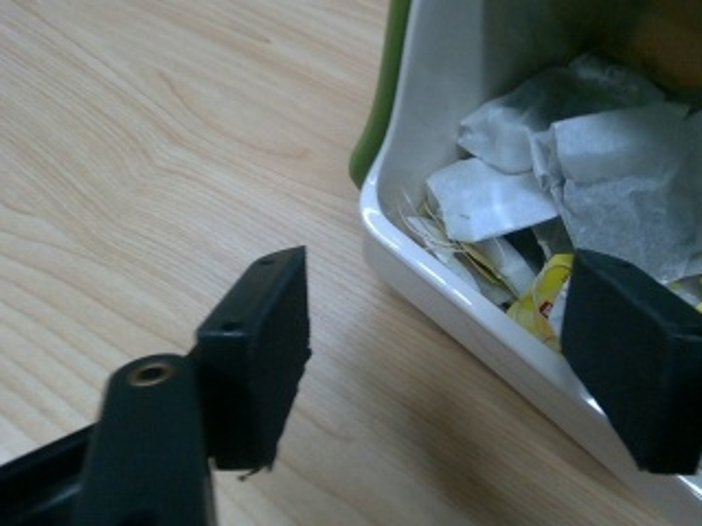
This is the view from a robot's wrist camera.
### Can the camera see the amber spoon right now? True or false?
False

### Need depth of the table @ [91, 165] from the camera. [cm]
22.0

